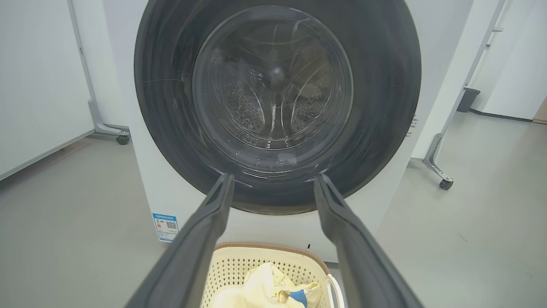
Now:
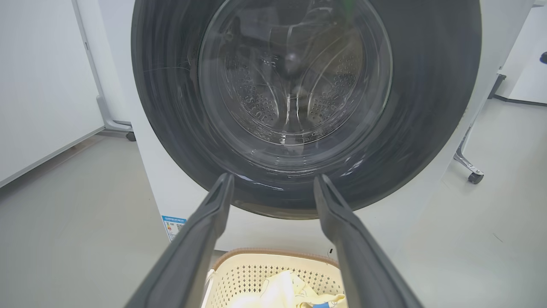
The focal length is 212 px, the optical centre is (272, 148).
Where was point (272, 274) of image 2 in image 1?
[255, 266]
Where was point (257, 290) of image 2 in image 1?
[240, 283]
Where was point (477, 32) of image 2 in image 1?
[418, 60]
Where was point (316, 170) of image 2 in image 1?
[292, 171]
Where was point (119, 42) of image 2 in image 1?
[123, 55]
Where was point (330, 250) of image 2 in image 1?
[309, 245]
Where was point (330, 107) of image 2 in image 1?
[307, 117]
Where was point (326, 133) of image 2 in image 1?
[305, 139]
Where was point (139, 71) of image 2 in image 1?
[140, 81]
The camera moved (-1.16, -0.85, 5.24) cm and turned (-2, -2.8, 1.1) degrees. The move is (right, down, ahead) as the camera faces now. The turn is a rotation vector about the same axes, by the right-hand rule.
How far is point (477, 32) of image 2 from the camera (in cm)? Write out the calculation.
Match in image 1: (418, 60)
Lens distortion: too large to triangulate
Estimated depth ≈ 21.8 cm
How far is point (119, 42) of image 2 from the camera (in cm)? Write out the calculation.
Match in image 1: (123, 55)
Lens distortion: too large to triangulate
Estimated depth ≈ 30.1 cm
